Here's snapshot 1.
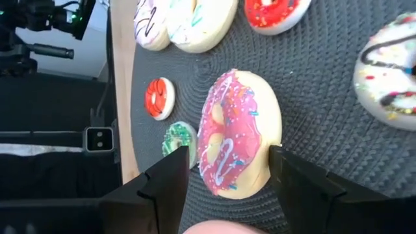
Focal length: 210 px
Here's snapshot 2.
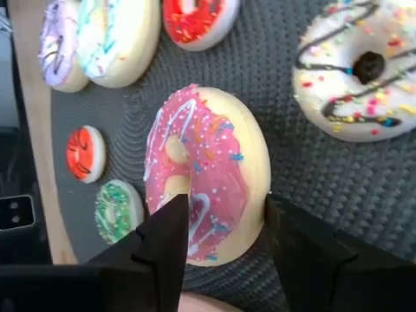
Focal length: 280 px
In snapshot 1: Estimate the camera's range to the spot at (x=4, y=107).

146.5 centimetres

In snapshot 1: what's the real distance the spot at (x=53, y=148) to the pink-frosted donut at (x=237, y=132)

202.2 centimetres

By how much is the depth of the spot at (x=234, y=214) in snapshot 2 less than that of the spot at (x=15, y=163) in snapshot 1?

52.8 centimetres

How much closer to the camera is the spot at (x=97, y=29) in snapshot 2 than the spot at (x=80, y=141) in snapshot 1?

161.2 centimetres

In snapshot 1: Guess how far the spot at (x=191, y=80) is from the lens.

22.4 centimetres

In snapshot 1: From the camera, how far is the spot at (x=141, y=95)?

32.1 centimetres

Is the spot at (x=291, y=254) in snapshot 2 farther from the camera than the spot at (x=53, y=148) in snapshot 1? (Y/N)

N

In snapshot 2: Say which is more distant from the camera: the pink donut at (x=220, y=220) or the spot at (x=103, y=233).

The spot at (x=103, y=233)

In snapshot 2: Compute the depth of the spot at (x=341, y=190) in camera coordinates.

11.3 centimetres

